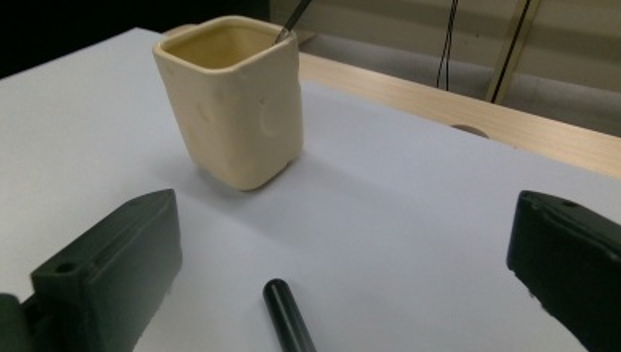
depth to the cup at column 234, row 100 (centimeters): 22.2
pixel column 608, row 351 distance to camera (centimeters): 6.6
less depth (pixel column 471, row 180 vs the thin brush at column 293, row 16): thin brush at column 293, row 16
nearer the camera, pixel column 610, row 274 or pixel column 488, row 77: pixel column 610, row 274
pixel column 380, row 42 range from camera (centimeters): 148.9
